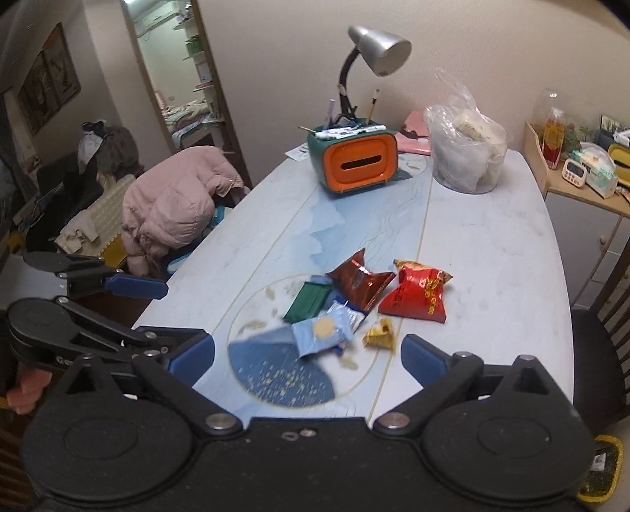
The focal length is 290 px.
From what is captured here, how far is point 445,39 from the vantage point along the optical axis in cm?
66.4

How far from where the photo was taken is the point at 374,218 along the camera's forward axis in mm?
624

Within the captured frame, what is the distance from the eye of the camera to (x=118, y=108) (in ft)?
4.918

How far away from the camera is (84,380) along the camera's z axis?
0.066 m

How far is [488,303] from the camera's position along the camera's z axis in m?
0.421

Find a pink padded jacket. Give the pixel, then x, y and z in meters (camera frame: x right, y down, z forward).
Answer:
(177, 205), at (-0.504, -0.239, 1.027)

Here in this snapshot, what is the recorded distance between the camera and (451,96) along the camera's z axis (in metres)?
0.609

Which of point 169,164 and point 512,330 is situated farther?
point 169,164

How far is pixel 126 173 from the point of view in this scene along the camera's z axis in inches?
67.42

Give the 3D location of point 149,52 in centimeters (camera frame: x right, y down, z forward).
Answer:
(-197.5, -267.7, 249.2)

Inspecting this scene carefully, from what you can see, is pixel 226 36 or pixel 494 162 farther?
pixel 226 36

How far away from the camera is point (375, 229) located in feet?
1.962

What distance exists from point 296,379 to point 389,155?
535mm

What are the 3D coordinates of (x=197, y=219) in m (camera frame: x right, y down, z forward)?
(-0.421, -0.182, 1.040)

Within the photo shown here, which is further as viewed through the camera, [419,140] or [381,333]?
[419,140]

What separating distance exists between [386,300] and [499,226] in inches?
13.50

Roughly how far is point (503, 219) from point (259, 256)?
1.799ft

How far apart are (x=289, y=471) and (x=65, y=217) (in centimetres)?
213.0
